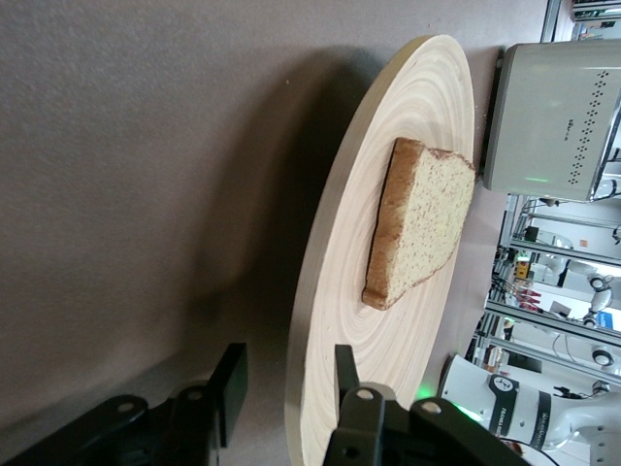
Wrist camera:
Find the real distance, not the image one, between the spot at <300, 322> and the spot at <307, 167>.
(A) 1.9 inches
(B) 3.6 inches
B
Along the viewing direction, how far away is the spot at <127, 222>?
(A) 8.1 inches
(B) 4.6 inches
B
Of the spot at <380, 176> and the spot at <300, 322>, which lies nearer to the camera?
(A) the spot at <300, 322>
(B) the spot at <380, 176>
A
How far is the spot at <473, 403> from where the picture was taken?
(A) 7.0 inches
(B) 31.1 inches
(C) 14.8 inches
B
distance camera the spot at <378, 274>
(A) 6.8 inches
(B) 10.2 inches
B
Between the spot at <380, 176> and the spot at <473, 403>, how far is it?
(A) 16.1 inches
(B) 29.0 inches
(C) 9.0 inches
B
Does the spot at <335, 431> or the spot at <307, 167> sit farther from the camera?
(A) the spot at <335, 431>
(B) the spot at <307, 167>
B
